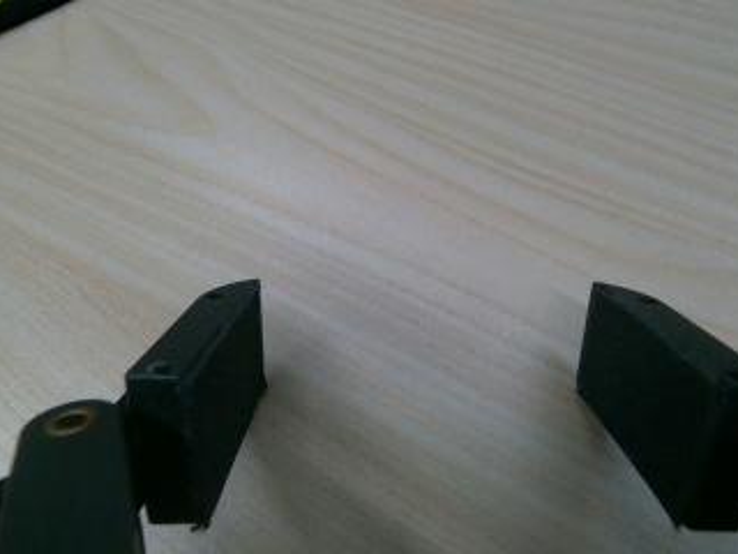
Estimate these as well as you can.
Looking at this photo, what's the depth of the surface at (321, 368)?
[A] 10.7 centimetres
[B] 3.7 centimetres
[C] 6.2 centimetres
[A]
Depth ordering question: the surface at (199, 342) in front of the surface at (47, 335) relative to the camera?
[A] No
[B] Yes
[B]
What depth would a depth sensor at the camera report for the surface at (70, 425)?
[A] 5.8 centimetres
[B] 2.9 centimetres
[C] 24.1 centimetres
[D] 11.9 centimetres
[A]
